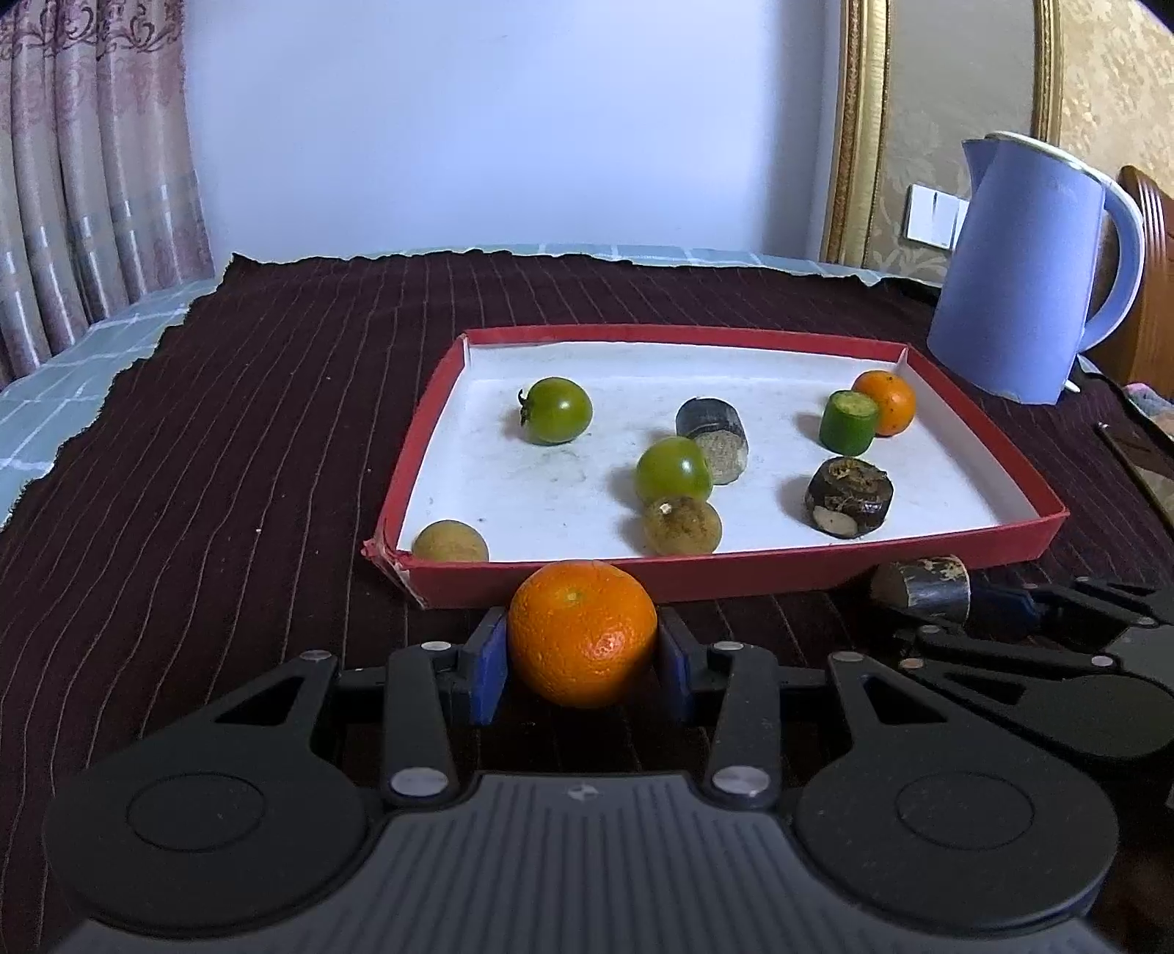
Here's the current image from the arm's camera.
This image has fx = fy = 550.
**Question:** Write the position of the green cylinder relative to the camera as x, y, z, in mm, using the axes x forward, y right, z down.
**Answer:** (274, 145, -35)

